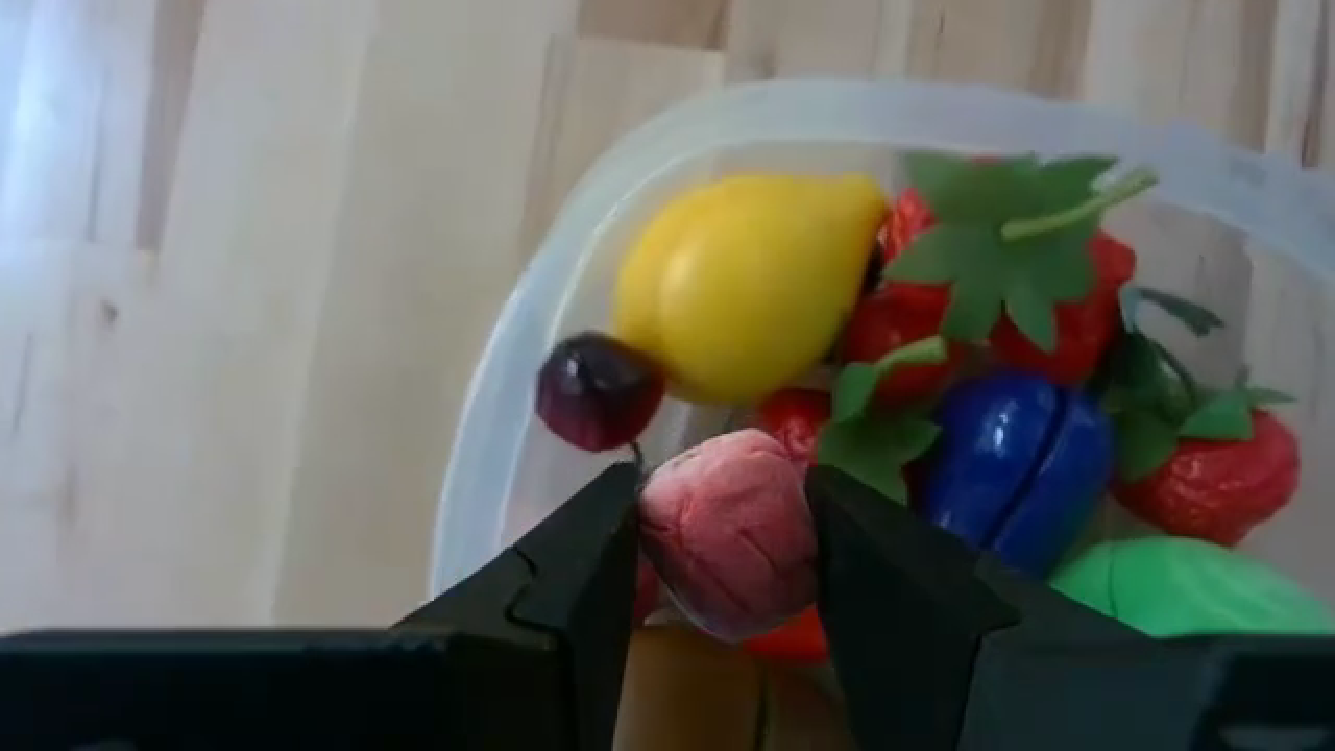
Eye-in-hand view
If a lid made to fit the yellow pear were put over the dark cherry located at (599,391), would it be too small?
no

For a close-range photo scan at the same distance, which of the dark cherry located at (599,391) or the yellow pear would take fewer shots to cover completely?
the dark cherry

